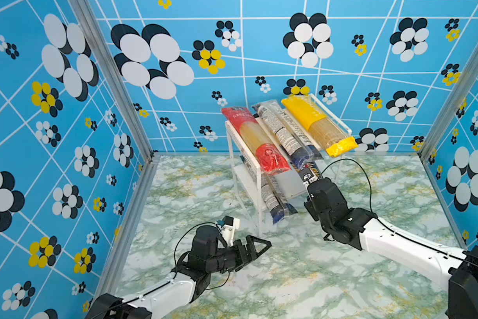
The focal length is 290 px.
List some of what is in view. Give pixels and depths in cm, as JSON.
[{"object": "yellow spaghetti bag", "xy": [325, 127], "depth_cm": 78.0}, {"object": "clear dark spaghetti bag", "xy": [274, 196], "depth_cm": 84.6}, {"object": "red spaghetti bag", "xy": [271, 160], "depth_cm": 68.3}, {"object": "clear blue spaghetti bag", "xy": [272, 115], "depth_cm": 81.3}, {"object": "white metal two-tier shelf", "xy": [245, 178], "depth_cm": 89.3}]
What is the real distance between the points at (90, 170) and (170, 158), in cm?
36.1
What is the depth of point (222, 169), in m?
1.173
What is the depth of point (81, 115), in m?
0.837
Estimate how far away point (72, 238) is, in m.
0.800
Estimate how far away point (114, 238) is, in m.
1.024
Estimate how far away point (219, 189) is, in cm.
111.3
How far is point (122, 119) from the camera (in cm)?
107.5
